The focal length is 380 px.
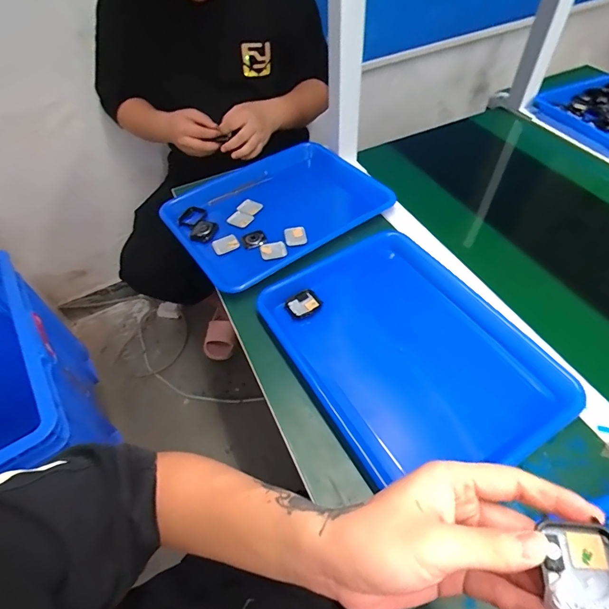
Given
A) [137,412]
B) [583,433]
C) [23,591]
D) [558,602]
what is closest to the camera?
[558,602]

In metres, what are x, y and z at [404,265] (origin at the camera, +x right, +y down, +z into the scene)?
(0.143, -0.056, 0.547)

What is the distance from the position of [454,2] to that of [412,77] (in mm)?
232

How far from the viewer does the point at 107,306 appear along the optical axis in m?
1.431

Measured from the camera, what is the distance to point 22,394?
792 millimetres

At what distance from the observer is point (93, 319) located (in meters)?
1.416

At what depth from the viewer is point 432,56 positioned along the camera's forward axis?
127.7cm

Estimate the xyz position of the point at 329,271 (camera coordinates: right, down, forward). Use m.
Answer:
(0.036, -0.047, 0.539)

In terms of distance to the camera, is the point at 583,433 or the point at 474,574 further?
the point at 583,433

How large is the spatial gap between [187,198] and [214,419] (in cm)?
78.7

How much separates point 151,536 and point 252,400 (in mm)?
861

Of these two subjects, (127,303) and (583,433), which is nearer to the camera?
(583,433)

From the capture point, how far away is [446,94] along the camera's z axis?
1.461m

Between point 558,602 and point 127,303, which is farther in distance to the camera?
point 127,303

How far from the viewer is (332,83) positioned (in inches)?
23.91

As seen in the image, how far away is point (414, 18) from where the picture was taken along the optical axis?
1095 millimetres

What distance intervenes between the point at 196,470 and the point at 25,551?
125 millimetres

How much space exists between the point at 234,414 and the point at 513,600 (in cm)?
106.3

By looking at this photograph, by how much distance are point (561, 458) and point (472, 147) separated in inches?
27.63

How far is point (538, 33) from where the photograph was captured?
2.295 feet

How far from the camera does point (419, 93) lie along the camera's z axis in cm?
139.8

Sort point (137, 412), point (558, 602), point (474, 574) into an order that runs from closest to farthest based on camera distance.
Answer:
point (558, 602), point (474, 574), point (137, 412)

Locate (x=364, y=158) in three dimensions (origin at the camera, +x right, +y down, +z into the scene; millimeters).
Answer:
(125, -303, 791)
